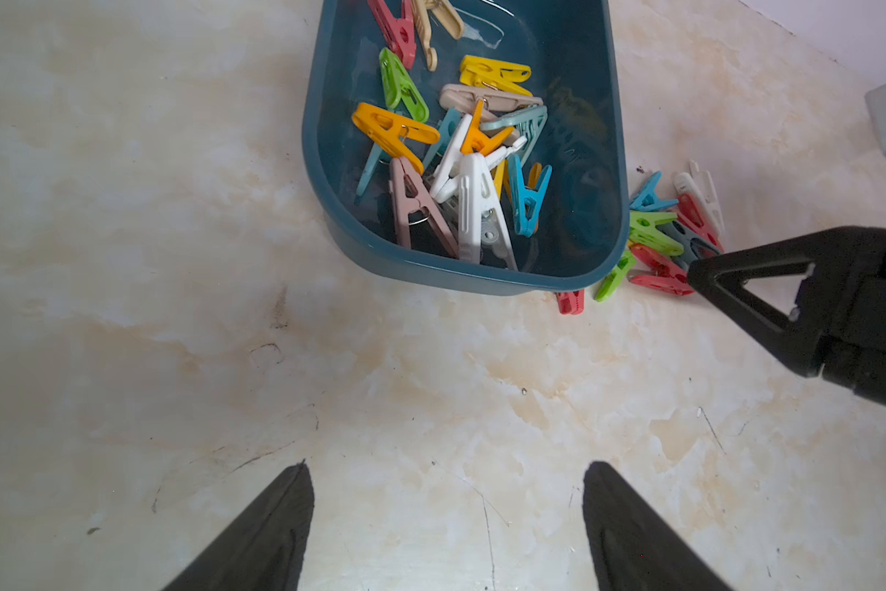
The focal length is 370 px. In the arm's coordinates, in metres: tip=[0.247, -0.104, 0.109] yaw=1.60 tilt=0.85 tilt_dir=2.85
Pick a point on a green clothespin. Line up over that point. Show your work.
Green clothespin: at (400, 89)
Spot straight below the gripper: (375, 454)
Error right in the picture: about -0.001 m
Error up in the picture: about 0.186 m
Picture right, in the arm's axes = (cos(yaw), sin(yaw)) = (cos(1.60), sin(1.60)) = (-0.029, 1.000)
Picture up, in the arm's axes = (-sin(yaw), cos(yaw)) = (-1.000, -0.029)
Move = error right * picture right + error up * picture up = -0.001 * (-0.029, 1.000) + 0.186 * (-1.000, -0.029) = (-0.186, -0.006) m
New position = tip + move = (0.247, -0.104) + (-0.186, -0.006) = (0.061, -0.110) m
Distance to move = sqrt((-0.186)^2 + (-0.006)^2) = 0.186 m
Lined up to begin with (within 0.02 m)? 0.186 >= 0.02, so no
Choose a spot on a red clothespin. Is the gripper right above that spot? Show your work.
Red clothespin: at (396, 29)
Spot straight below the gripper: (375, 454)
Error right in the picture: about -0.004 m
Error up in the picture: about 0.234 m
Picture right, in the arm's axes = (cos(yaw), sin(yaw)) = (cos(1.60), sin(1.60)) = (-0.029, 1.000)
Picture up, in the arm's axes = (-sin(yaw), cos(yaw)) = (-1.000, -0.029)
Move = error right * picture right + error up * picture up = -0.004 * (-0.029, 1.000) + 0.234 * (-1.000, -0.029) = (-0.234, -0.011) m
New position = tip + move = (0.247, -0.104) + (-0.234, -0.011) = (0.013, -0.115) m
Distance to move = sqrt((-0.234)^2 + (-0.011)^2) = 0.234 m
Lined up (within 0.02 m)? 0.234 >= 0.02, so no
